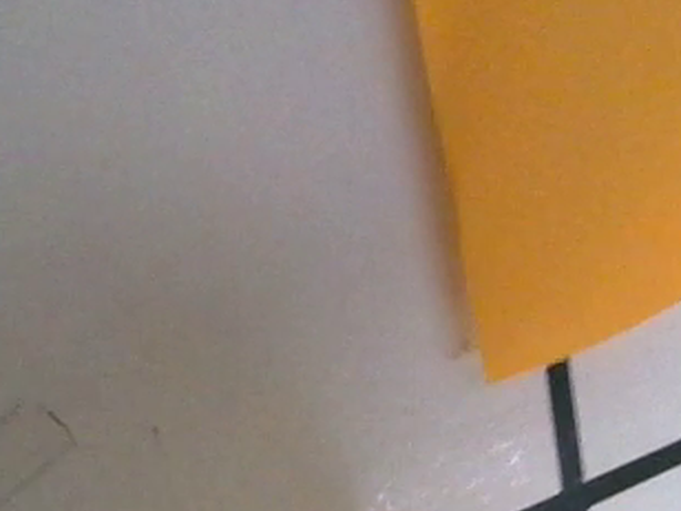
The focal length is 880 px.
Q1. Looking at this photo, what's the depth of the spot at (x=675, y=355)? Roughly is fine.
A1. ~12 cm

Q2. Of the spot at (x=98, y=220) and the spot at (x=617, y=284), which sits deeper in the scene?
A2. the spot at (x=617, y=284)

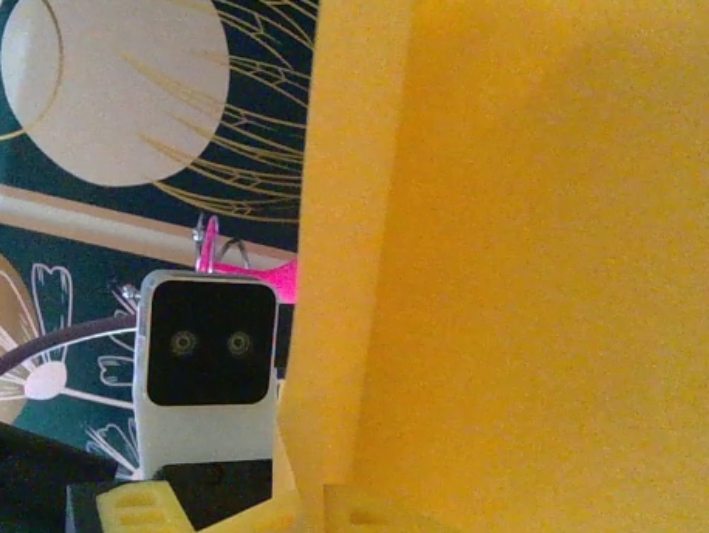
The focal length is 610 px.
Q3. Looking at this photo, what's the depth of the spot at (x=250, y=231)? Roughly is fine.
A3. ~70 cm

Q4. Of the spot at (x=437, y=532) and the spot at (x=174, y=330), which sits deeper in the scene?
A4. the spot at (x=174, y=330)

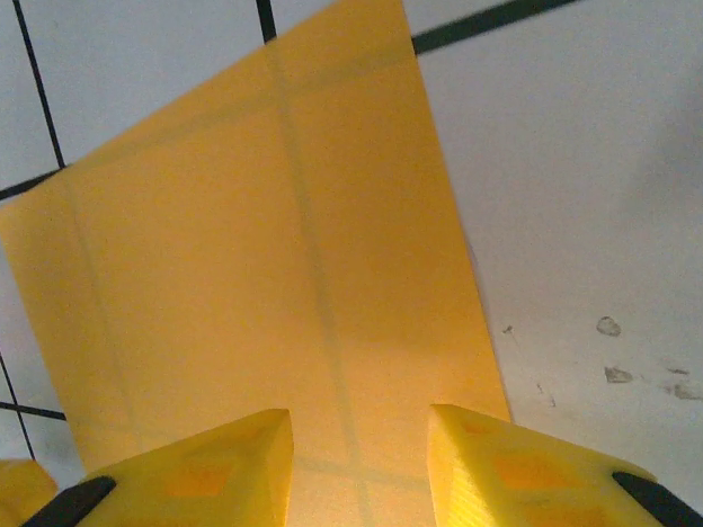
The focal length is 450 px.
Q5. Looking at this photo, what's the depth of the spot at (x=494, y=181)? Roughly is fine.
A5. ~9 cm

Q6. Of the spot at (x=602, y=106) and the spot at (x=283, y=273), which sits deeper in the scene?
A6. the spot at (x=283, y=273)

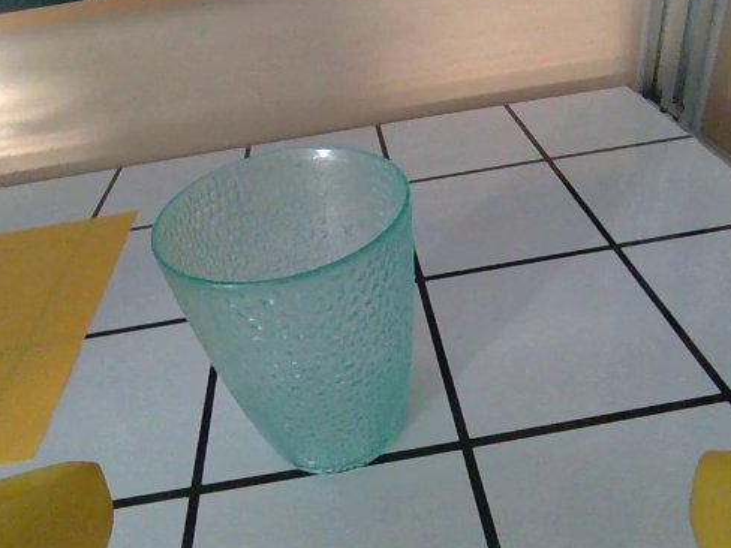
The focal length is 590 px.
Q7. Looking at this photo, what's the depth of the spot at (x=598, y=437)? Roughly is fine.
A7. ~21 cm

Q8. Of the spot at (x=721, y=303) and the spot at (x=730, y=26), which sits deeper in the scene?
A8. the spot at (x=730, y=26)

